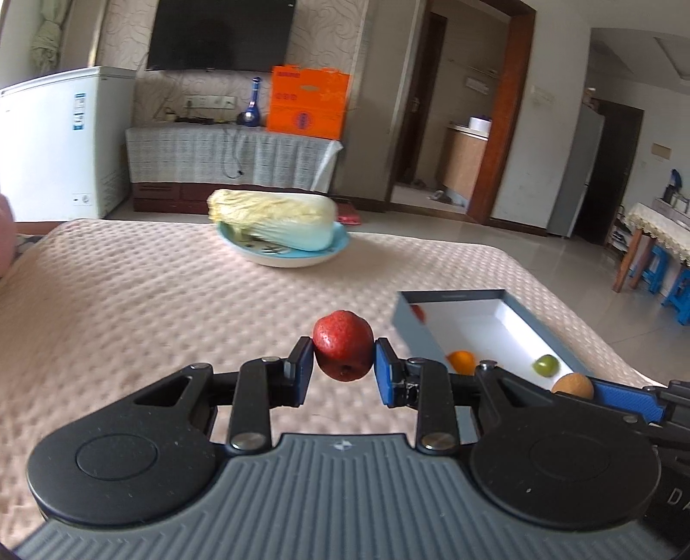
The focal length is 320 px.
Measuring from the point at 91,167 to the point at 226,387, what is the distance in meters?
1.79

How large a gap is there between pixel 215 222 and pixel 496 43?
161.28 inches

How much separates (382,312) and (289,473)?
0.35 meters

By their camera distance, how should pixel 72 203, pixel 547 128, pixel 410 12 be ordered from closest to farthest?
pixel 72 203 → pixel 410 12 → pixel 547 128

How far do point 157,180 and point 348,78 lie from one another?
3.894 ft

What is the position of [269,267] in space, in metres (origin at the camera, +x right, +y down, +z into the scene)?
(-0.102, -0.004, 0.436)

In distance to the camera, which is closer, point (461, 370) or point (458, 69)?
point (461, 370)

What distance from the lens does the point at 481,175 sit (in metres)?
2.60

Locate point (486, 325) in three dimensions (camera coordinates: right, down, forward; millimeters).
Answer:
(187, 74, 389)

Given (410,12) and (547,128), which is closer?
(410,12)

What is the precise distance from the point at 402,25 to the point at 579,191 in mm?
2514

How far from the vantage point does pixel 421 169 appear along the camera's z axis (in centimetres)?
352.0

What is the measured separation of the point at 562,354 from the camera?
0.30m

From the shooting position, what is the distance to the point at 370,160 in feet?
7.02

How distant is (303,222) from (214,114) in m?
1.82

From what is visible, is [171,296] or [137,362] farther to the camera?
[171,296]

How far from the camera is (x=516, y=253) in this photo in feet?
7.34

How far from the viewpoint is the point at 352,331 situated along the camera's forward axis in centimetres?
14.7

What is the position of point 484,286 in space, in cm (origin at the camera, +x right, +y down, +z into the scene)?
(23.4, 2.8, 50.2)

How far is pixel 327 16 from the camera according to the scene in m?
1.61

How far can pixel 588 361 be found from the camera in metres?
0.35

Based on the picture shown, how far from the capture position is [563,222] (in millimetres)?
2879

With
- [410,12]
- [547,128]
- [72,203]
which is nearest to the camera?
[72,203]
